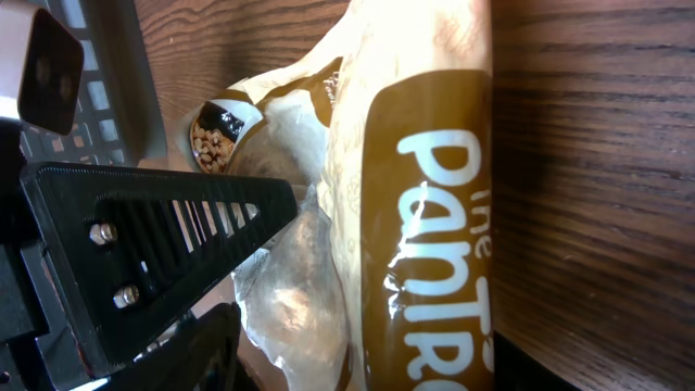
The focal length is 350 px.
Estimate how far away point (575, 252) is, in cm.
8.6
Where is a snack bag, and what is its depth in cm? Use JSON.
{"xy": [365, 126], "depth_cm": 7.4}
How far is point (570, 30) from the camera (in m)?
0.075
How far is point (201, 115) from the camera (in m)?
0.154
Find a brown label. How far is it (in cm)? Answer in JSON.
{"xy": [426, 163], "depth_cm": 6.3}
